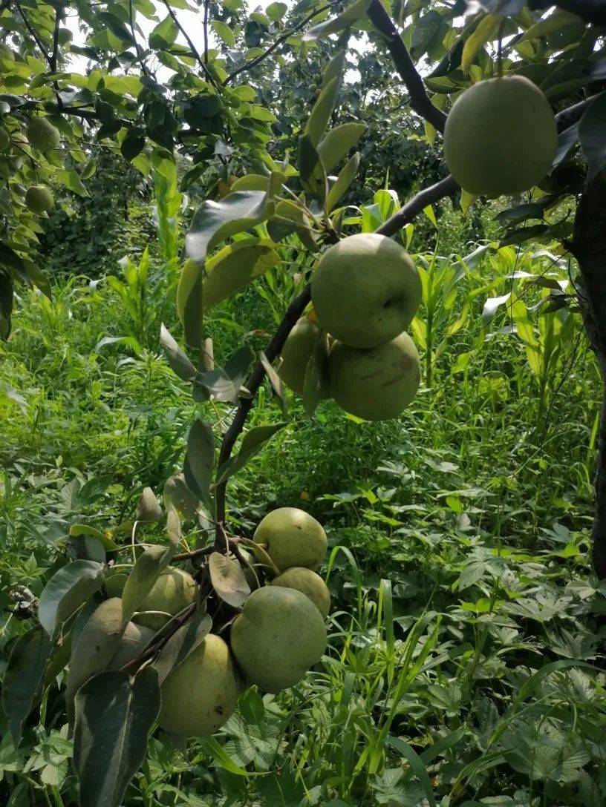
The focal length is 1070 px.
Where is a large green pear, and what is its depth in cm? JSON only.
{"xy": [500, 137], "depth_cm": 73.5}
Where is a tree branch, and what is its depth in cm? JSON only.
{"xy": [254, 389], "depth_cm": 79.0}
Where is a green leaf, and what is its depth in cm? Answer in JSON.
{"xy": [200, 460], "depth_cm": 74.9}
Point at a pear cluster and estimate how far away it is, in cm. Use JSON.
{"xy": [254, 632], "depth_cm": 79.7}
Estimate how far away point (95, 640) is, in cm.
76.2
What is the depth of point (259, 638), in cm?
79.4
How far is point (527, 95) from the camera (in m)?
0.74
